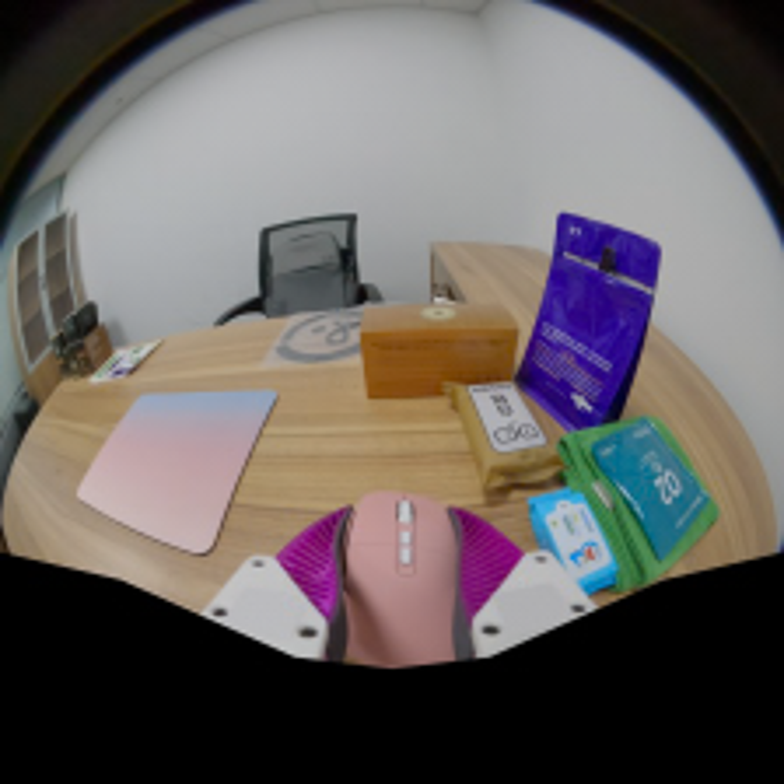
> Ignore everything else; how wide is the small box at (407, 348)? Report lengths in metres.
0.088 m
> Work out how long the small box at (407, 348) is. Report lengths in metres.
0.147 m
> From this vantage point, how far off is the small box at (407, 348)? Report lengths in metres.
0.284 m
